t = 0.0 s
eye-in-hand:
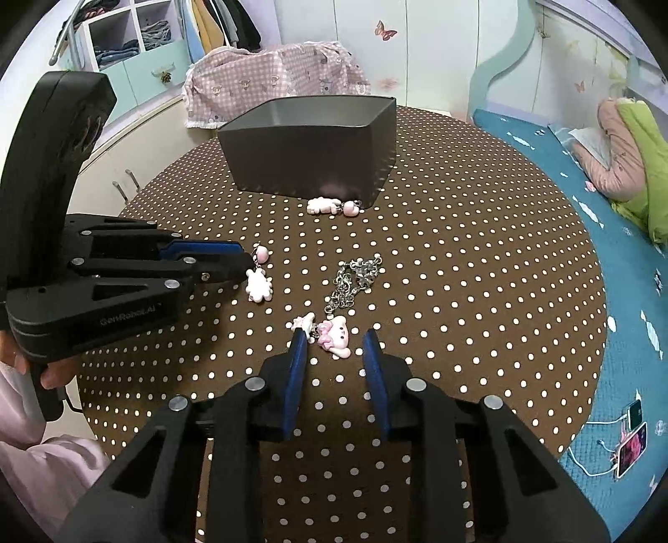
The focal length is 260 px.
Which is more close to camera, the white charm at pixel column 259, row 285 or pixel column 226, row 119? the white charm at pixel column 259, row 285
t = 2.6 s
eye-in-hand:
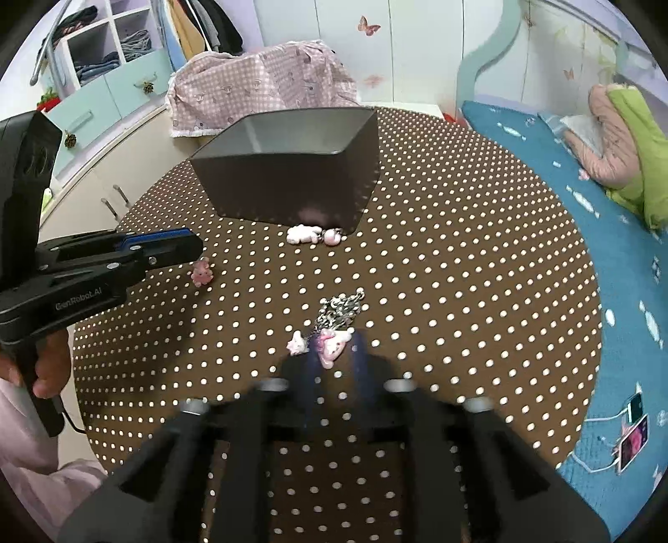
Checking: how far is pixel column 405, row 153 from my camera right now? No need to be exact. 26 cm
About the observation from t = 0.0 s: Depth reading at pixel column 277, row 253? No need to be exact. 18 cm
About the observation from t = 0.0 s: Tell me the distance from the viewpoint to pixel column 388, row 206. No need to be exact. 20 cm
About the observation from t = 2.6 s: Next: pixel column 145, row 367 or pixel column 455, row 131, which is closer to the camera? pixel column 145, row 367
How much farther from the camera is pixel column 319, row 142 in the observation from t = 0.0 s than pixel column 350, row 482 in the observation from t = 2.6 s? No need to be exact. 7 cm
